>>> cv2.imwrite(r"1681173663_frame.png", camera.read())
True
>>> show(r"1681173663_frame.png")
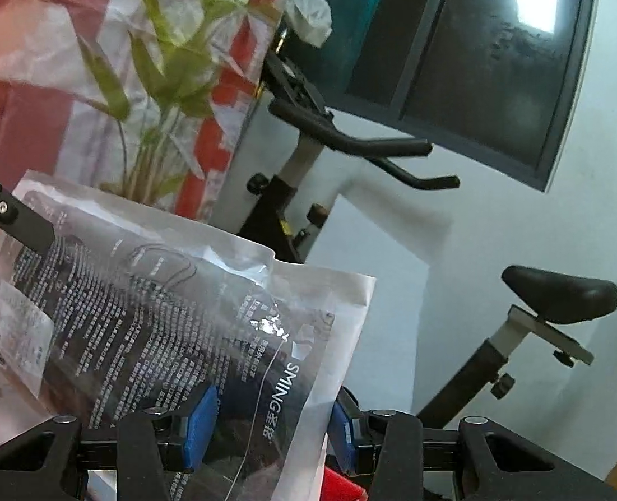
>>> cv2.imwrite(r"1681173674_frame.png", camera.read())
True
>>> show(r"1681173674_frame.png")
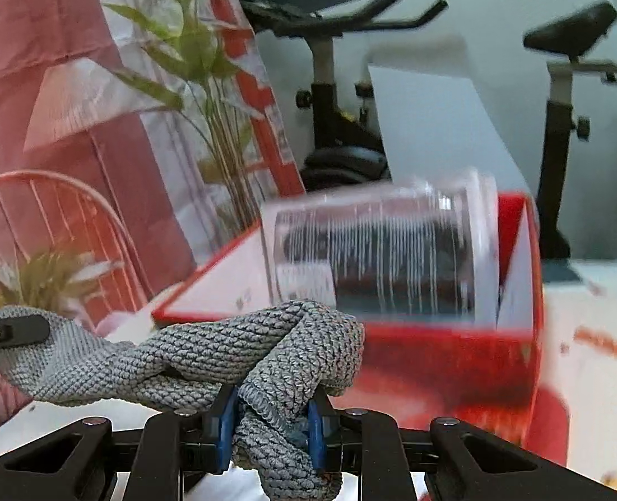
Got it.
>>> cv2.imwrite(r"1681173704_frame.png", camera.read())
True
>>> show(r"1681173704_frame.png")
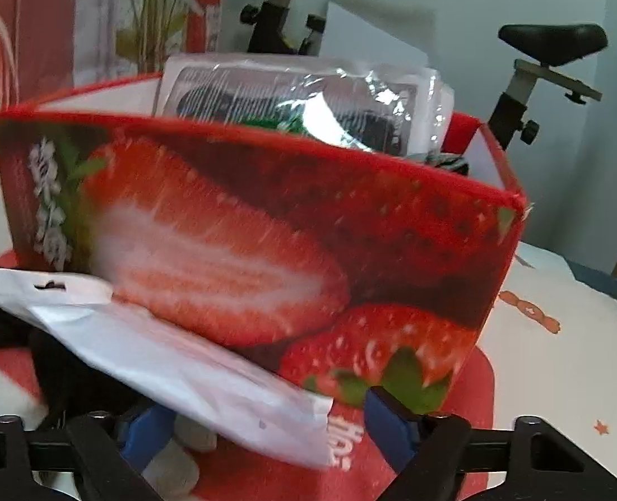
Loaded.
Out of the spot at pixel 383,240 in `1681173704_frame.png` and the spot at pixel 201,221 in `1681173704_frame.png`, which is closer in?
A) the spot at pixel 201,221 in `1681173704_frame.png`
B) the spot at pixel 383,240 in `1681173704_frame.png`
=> B
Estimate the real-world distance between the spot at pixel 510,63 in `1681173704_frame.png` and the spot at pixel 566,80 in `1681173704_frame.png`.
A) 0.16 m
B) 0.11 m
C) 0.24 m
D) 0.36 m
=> D
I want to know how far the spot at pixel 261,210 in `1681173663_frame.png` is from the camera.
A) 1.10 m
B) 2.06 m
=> A
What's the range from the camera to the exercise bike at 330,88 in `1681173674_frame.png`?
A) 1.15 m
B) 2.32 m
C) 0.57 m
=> A
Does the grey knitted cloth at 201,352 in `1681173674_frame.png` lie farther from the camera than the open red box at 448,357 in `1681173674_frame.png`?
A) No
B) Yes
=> A
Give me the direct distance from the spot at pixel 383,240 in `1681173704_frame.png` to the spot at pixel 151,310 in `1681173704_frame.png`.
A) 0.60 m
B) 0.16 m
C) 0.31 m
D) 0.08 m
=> B
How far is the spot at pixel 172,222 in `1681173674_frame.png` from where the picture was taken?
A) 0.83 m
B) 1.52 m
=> A
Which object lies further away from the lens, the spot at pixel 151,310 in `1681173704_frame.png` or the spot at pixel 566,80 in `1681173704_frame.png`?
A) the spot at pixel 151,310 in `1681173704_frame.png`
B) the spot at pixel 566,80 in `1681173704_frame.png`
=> B
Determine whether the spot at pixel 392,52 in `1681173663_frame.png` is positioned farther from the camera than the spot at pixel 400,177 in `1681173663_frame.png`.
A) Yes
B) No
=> A
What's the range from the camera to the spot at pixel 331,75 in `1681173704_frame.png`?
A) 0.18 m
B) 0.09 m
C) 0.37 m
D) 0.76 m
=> C
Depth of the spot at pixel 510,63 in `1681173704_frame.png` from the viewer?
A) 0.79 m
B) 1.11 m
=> B
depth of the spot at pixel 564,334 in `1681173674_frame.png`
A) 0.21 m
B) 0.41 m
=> B
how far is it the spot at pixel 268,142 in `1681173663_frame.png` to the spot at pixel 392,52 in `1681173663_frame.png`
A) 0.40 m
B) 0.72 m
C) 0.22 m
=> B
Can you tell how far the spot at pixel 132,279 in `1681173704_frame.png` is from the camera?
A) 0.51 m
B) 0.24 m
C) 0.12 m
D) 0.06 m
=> B
